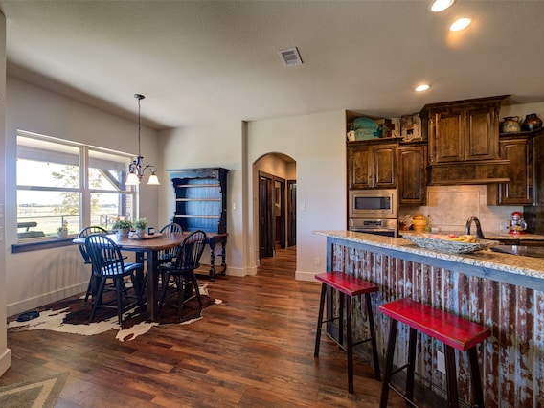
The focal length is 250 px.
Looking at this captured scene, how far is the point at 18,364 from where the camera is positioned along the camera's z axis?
208cm

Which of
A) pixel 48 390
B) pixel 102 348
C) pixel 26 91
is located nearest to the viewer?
pixel 48 390

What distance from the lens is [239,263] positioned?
4671mm

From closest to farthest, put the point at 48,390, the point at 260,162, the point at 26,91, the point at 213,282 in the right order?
1. the point at 48,390
2. the point at 26,91
3. the point at 213,282
4. the point at 260,162

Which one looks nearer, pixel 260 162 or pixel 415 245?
pixel 415 245

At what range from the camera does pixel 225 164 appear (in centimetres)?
477

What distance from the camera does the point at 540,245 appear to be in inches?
131

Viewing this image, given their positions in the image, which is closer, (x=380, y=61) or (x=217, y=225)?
(x=380, y=61)

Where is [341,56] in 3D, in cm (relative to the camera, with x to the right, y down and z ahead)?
(70, -148, 253)

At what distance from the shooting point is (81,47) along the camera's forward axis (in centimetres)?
239

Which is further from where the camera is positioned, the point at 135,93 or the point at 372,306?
the point at 135,93

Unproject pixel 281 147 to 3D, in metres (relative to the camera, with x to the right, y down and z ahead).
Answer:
(0.16, -1.02, 4.50)

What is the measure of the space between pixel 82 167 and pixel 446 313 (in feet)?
15.8

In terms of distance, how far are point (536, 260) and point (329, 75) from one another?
2501mm

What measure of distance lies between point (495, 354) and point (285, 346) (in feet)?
5.11

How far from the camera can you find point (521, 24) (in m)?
2.08

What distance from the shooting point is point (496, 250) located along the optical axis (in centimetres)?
283

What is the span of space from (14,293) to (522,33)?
5.89m

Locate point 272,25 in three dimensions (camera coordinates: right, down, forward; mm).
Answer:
(3, -1478, 2086)

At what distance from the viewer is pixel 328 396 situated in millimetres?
1755

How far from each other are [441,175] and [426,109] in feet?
3.41

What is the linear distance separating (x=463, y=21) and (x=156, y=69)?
2.92 metres

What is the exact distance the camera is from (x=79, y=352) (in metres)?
2.25
